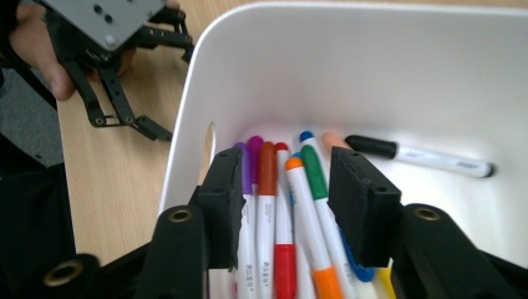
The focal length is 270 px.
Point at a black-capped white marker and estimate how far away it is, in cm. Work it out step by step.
Pixel: (425, 155)
Opposite edges: (346, 140), (493, 172)
Size in pixels = √((493 - 346)² + (172 - 140)²) = 150 px
Real size ≈ 13.7 cm
Distance from the camera = focal length · real size / size in pixels = 270 · 13.7 / 150 = 24.7 cm
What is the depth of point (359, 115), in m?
0.234
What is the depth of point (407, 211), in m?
0.068
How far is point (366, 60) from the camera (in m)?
0.170
